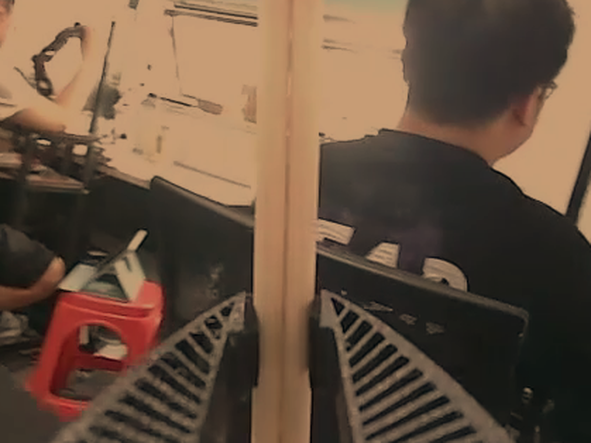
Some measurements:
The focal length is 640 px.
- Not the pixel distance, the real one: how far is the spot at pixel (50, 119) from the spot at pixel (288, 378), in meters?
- 1.79 metres
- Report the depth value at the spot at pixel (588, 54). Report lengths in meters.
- 1.83 metres from the camera.
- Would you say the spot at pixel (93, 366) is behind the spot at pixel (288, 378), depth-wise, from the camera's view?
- Yes.
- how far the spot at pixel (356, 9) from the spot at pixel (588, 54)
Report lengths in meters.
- The distance is about 0.75 metres.
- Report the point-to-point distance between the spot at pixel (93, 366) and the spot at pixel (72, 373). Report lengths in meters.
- I'd say 0.05 metres.
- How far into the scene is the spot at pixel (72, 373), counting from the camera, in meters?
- Roughly 1.65 metres from the viewpoint.
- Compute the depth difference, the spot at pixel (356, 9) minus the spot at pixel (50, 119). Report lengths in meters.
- Around 0.37 metres, I think.
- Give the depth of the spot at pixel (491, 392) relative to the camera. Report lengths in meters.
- 0.57 metres.
